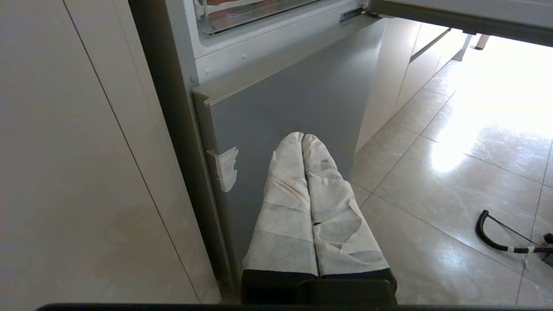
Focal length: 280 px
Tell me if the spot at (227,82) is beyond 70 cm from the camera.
No
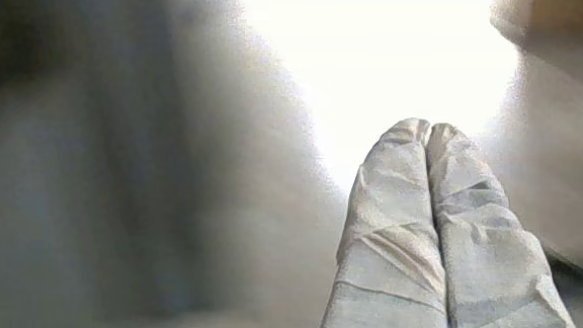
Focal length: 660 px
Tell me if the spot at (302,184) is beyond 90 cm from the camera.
Yes
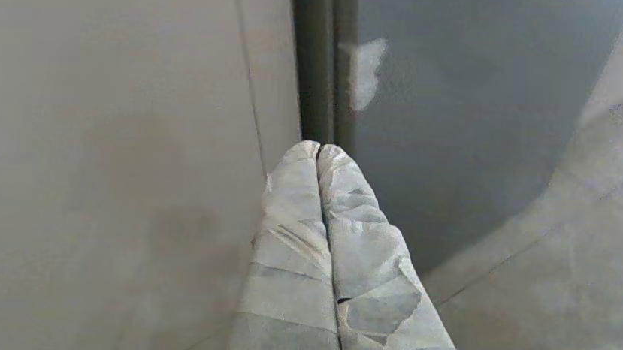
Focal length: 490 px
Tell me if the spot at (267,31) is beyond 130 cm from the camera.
No
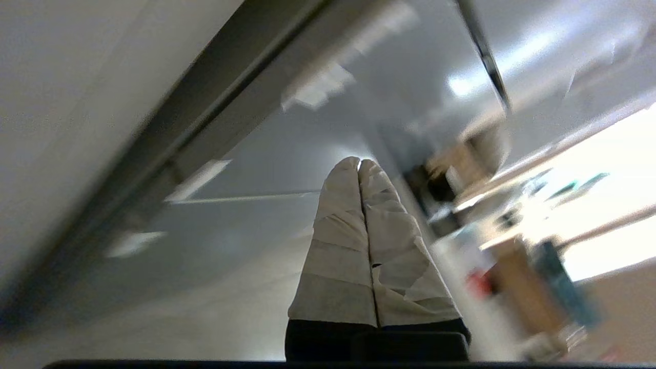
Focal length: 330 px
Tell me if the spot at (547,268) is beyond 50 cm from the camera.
Yes
